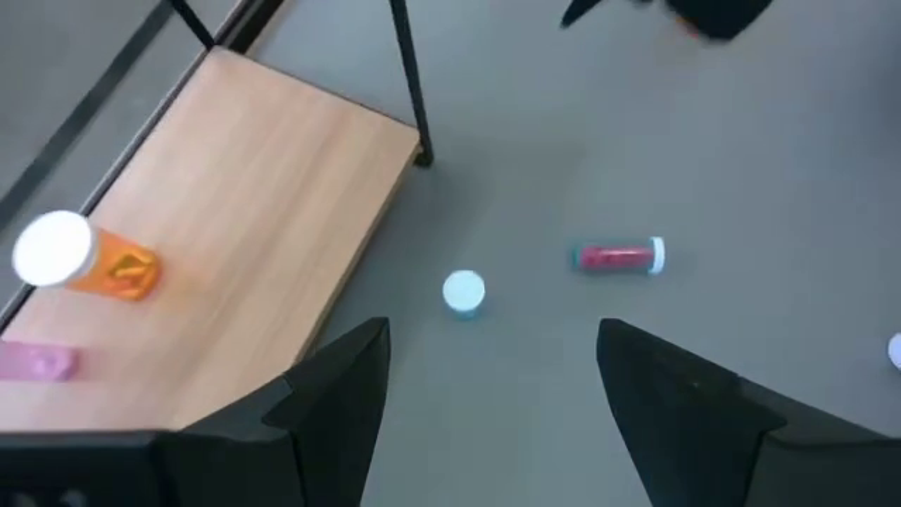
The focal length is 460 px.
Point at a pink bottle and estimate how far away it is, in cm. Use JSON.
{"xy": [34, 362], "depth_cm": 28.0}
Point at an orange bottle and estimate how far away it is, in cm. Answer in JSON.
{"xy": [96, 264], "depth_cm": 26.4}
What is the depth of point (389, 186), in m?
0.331
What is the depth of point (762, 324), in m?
0.332
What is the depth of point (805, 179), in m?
0.360
